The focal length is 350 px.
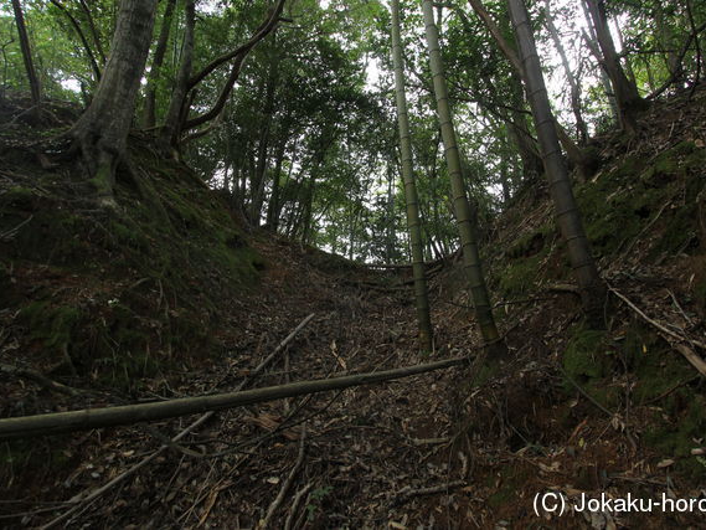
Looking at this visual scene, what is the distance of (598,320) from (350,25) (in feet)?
40.0

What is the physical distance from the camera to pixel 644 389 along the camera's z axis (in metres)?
1.87

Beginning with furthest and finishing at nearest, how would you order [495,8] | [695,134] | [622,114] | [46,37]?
[46,37] > [495,8] > [622,114] > [695,134]

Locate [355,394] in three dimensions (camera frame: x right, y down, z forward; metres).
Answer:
(0.04, 1.37, 3.70)

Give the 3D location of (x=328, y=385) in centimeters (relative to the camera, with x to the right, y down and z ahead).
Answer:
(-13, 66, 191)

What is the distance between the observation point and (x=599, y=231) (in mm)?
3282

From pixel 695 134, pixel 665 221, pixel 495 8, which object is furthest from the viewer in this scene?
pixel 495 8

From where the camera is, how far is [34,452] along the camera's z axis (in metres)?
2.23

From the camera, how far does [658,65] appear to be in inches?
378

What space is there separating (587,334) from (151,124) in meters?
10.5

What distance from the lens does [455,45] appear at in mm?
6203

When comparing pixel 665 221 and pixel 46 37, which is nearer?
pixel 665 221

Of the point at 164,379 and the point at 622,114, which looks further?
the point at 622,114

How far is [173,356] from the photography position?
3.51 meters

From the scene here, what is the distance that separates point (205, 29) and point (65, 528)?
35.3 ft

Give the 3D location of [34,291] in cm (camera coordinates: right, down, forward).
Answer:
(-263, 22, 301)

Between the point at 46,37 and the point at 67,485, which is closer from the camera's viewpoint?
the point at 67,485

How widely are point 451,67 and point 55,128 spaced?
6.35 metres

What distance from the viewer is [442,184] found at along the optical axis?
9487 mm

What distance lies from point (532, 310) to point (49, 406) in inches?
154

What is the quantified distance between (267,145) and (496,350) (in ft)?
31.5

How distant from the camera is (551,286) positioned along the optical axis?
9.87ft

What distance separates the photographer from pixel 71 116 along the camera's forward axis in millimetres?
5813
